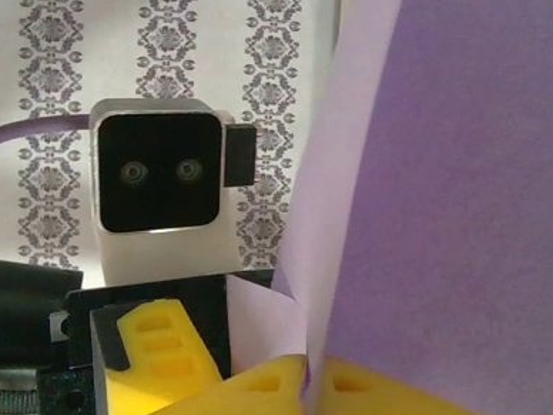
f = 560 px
Question: The point at 128,160 — depth in cm?
Answer: Close to 18.7cm.

Question: Kindly provide the distance between the point at 24,210 and the point at 39,76. (in cm)
Answer: That's roughly 16.0cm.

Question: What is the Euclidean distance between the point at 134,53 and the point at 308,53 in cm?
Answer: About 22.1cm, straight-line.

